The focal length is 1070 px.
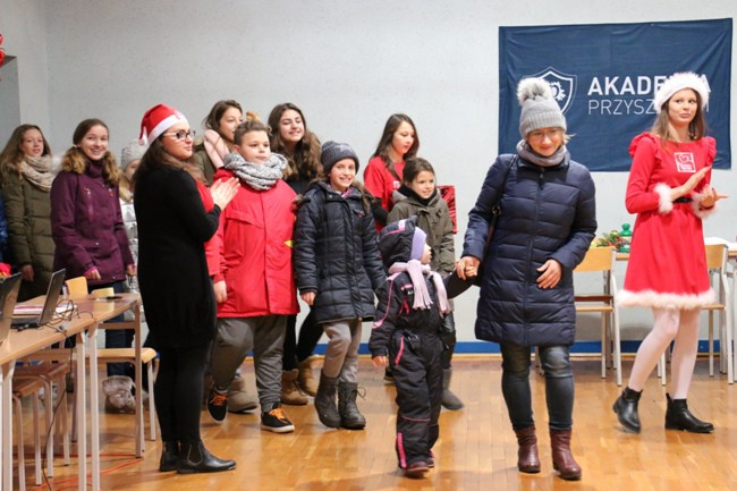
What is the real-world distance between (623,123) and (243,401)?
3753mm

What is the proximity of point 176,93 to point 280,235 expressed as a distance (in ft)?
10.2

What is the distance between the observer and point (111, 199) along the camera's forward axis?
20.6ft

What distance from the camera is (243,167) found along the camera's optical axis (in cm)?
547

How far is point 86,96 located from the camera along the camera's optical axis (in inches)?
328

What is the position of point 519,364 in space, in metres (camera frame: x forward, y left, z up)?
(4.62, -0.66, -0.52)

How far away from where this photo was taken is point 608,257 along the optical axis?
7277mm

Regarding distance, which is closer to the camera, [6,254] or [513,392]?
[513,392]

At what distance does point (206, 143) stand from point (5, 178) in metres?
1.49

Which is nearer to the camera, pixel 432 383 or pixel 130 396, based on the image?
pixel 432 383

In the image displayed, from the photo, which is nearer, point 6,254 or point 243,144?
point 243,144

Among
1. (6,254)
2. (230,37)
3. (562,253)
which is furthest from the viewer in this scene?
(230,37)

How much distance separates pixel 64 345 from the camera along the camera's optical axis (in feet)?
18.1

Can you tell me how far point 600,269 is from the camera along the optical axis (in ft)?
23.9

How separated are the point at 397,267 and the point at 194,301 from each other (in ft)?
2.96

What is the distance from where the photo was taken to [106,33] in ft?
27.2

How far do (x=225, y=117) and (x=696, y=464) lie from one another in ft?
10.4

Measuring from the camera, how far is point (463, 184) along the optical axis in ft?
27.0

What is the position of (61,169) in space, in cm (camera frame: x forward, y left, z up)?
(611, 176, 43)

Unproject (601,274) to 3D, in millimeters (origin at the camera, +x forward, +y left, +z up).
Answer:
(8227, -1795, -227)

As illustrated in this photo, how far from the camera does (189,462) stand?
4742 mm

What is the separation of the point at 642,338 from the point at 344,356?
329 centimetres

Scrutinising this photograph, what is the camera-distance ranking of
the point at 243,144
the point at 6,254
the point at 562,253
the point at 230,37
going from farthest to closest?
the point at 230,37
the point at 6,254
the point at 243,144
the point at 562,253
